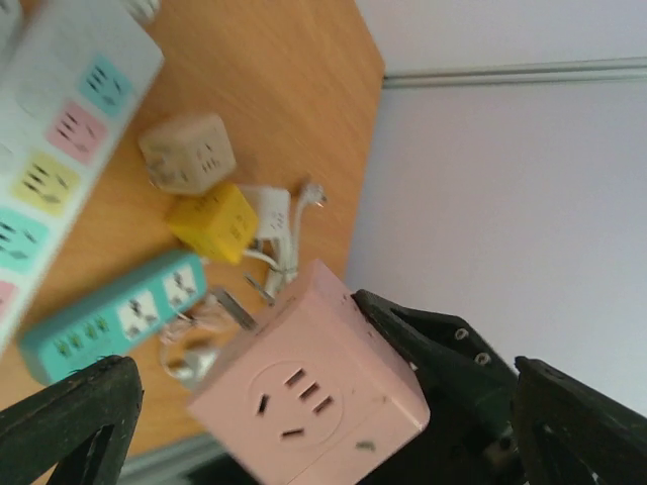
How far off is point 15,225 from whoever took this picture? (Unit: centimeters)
Point 15,225 is at a depth of 24.8 cm.
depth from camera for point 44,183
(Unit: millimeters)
From the viewpoint of this photo, point 44,183 is 259 mm away.
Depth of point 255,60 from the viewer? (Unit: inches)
Measured from the camera, point 255,60 is 18.7 in away.
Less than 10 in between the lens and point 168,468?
No.
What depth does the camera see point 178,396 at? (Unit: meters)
Point 178,396 lies at roughly 0.434 m from the camera.
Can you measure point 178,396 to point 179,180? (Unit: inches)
The distance separating point 178,396 and point 179,180 is roughly 9.6 in.
